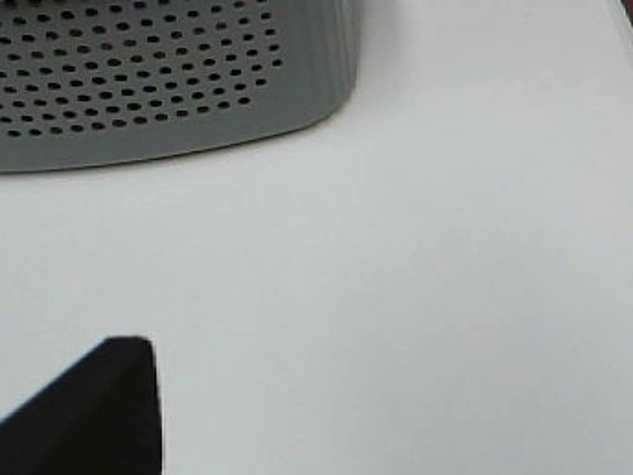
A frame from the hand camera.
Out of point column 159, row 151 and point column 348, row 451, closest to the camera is point column 348, row 451.
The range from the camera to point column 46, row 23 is 39.4cm.
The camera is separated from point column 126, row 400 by 11.1cm.
